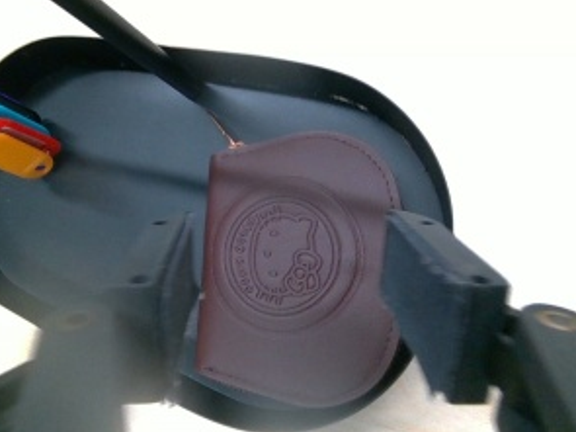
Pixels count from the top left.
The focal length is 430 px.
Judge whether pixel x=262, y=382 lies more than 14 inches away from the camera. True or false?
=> false
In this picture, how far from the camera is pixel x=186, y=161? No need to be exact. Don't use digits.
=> nine inches
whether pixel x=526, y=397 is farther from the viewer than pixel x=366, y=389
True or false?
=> false
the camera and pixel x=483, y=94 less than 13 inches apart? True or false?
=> true
